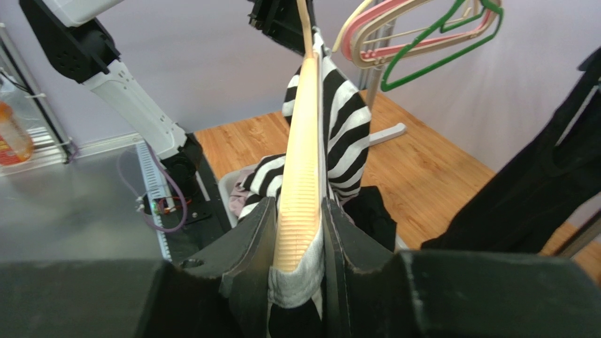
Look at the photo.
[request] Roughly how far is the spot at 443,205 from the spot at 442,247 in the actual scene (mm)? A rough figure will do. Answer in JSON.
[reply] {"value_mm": 179}
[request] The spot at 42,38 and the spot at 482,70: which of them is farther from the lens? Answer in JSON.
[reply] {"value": "spot at 482,70"}
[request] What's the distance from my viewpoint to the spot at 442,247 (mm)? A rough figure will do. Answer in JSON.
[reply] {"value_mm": 599}
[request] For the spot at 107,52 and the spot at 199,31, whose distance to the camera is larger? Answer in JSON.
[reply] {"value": "spot at 199,31"}
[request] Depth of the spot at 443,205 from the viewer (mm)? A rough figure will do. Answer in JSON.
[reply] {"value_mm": 749}
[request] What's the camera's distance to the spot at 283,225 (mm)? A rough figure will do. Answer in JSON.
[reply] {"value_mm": 129}
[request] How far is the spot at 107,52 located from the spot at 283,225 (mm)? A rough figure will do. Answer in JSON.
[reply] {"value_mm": 525}
